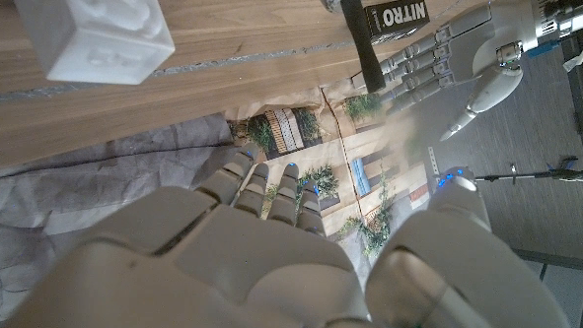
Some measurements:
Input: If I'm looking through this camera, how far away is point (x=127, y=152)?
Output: About 47.1 centimetres from the camera.
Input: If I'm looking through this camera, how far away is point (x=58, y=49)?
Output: About 12.2 centimetres from the camera.
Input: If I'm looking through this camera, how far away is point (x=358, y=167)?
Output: About 74.3 centimetres from the camera.
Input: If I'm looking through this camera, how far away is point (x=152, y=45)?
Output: About 14.4 centimetres from the camera.
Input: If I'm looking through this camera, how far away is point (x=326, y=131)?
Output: About 69.9 centimetres from the camera.
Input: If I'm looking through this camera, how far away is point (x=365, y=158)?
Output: About 76.7 centimetres from the camera.
